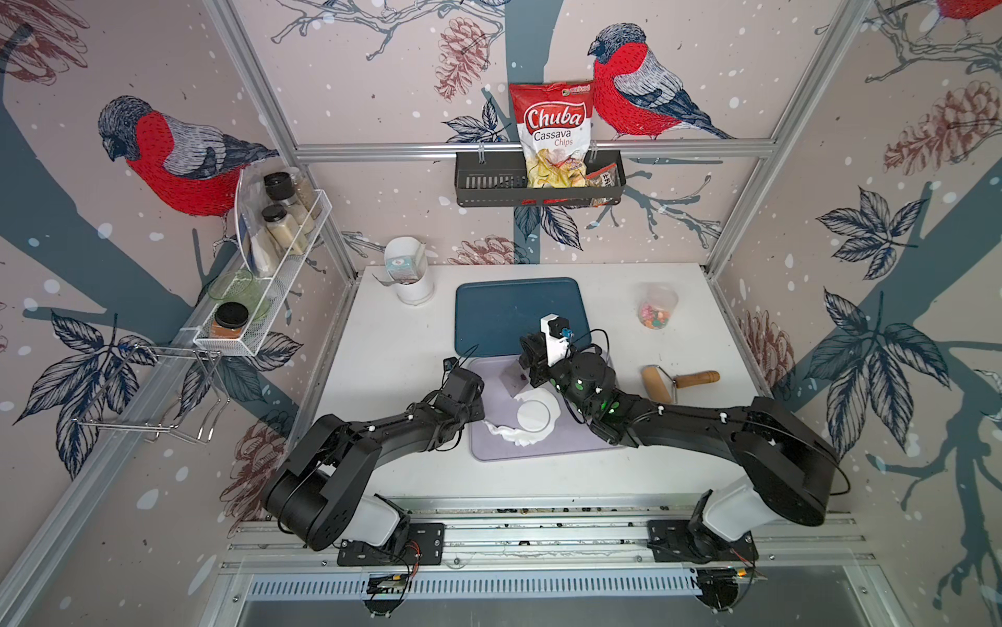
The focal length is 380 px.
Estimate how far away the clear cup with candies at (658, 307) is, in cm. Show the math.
Edges: (658, 285), (658, 329)
Real size ≈ 12.9 cm
Size in pixels = 329 − 285 = 44 px
Distance = focal length × real size ÷ size in pixels = 380 × 12.9 ÷ 44 = 111.4 cm
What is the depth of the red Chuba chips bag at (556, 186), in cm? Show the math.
Edges: (527, 187), (585, 186)
Real size ≈ 13.4 cm
Size in pixels = √((585 − 527)² + (187 − 186)²) = 58 px
Distance = focal length × real size ÷ size in pixels = 380 × 13.4 ÷ 58 = 87.8 cm
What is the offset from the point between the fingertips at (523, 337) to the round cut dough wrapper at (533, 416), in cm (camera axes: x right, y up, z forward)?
2.7, -19.9, 11.2
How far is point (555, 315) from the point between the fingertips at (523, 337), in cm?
12.4
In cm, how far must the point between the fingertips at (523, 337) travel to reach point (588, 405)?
20.9
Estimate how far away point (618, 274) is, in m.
1.226
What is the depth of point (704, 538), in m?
0.645
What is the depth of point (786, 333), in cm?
95.0
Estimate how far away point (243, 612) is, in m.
0.688
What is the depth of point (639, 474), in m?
0.837
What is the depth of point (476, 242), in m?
1.207
